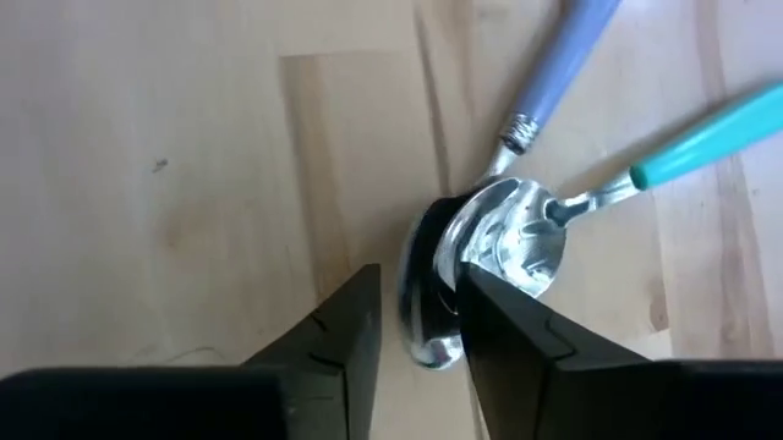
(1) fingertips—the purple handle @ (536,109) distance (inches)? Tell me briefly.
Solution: Distance from the fingertips to the purple handle @ (536,109): 2.8 in.
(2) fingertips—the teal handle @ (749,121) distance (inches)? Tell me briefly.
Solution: Distance from the fingertips to the teal handle @ (749,121): 5.7 in.
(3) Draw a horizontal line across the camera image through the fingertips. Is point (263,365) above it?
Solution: No.
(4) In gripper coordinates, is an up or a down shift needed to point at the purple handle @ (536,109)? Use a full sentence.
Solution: The gripper should go up.
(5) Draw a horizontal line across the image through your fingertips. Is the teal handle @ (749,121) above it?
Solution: Yes.
